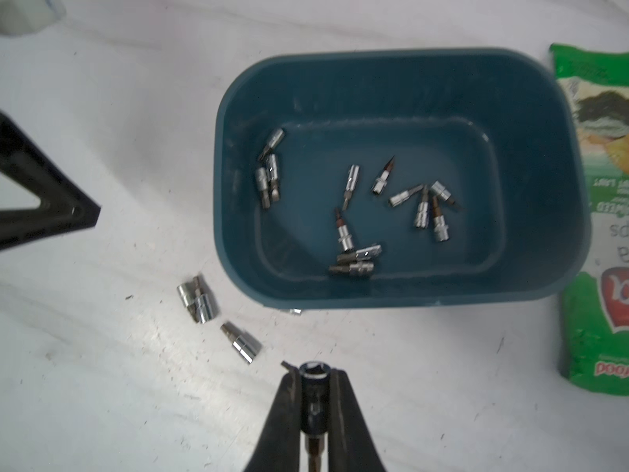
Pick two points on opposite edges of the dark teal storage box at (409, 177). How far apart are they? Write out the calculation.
Real size ≈ 24.2 cm
Edge pixels: (214, 184), (581, 172)
Size in the image = sqrt((581 - 214)^2 + (184 - 172)^2) = 367 px
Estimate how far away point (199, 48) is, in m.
0.259
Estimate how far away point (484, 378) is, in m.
0.217
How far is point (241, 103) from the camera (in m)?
0.197
